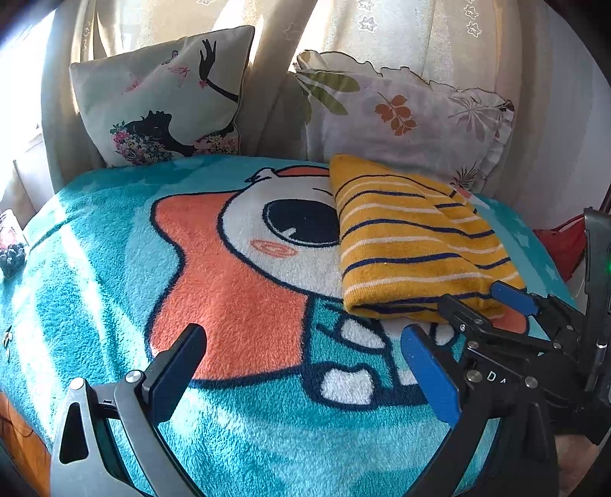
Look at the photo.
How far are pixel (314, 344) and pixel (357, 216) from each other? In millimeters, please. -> 125mm
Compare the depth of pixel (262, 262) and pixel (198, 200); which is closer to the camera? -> pixel (262, 262)
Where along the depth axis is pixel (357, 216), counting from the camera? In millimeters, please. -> 222mm
